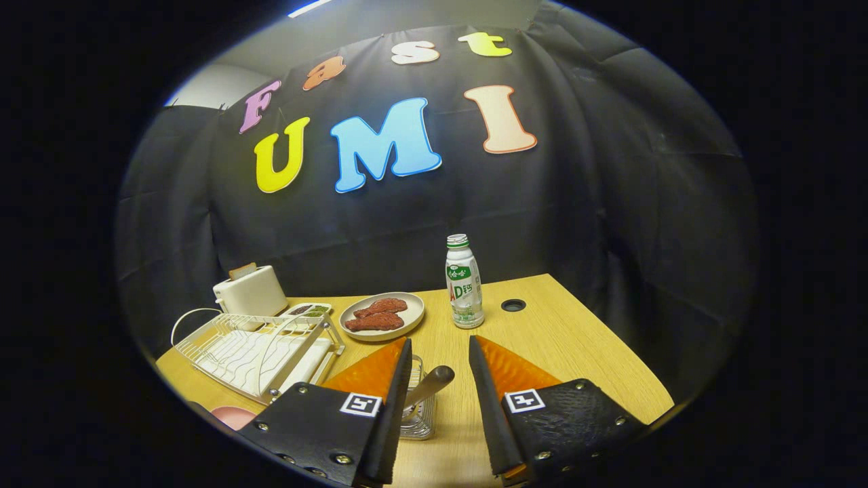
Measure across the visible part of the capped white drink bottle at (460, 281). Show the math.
True size ≈ 6.0 cm
Opposite edges: (446, 283), (480, 279)
Size in pixels = √((480 - 446)² + (283 - 279)²) = 34 px
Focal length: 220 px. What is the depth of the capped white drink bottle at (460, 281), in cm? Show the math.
Depth = focal length × true size / size in pixels = 220 × 6.0 / 34 = 38.8 cm
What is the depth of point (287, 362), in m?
0.203
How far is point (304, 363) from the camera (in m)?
0.283
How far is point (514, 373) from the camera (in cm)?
9.1
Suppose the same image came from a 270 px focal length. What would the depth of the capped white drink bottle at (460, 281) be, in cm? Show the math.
Depth = focal length × true size / size in pixels = 270 × 6.0 / 34 = 47.6 cm
